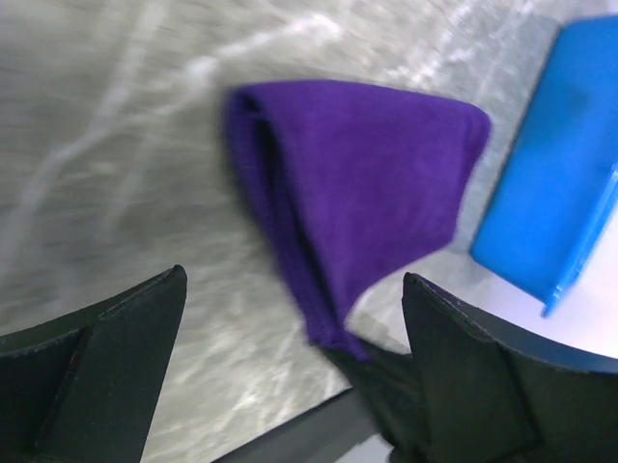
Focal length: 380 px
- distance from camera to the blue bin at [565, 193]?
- about 45.4 centimeters
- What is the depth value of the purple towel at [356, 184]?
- about 25.6 centimeters
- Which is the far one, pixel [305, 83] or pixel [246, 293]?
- pixel [246, 293]
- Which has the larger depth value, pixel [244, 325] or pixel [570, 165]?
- pixel [570, 165]
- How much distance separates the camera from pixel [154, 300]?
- about 12.0 centimeters
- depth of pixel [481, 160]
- about 45.0 centimeters
